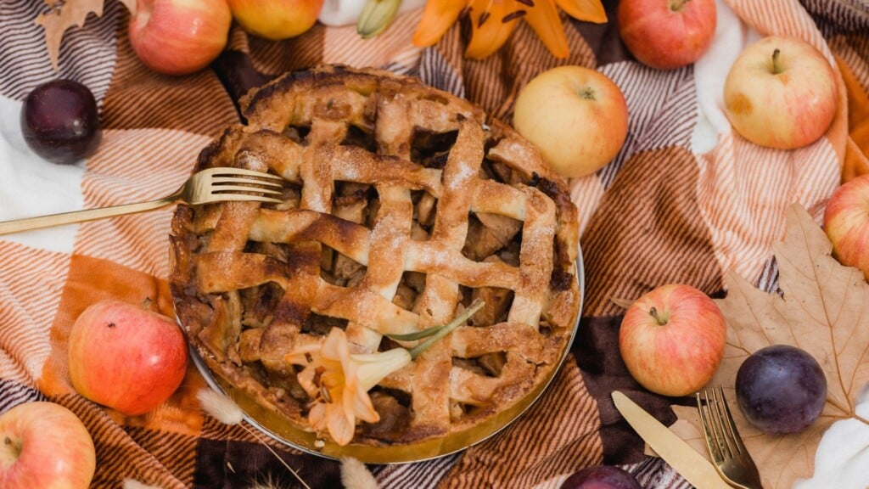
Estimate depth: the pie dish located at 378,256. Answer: 83.2 cm
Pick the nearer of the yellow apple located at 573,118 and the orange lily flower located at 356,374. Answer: the orange lily flower
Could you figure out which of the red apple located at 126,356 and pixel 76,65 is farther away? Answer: pixel 76,65
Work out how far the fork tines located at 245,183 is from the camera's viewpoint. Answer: 84.4 cm
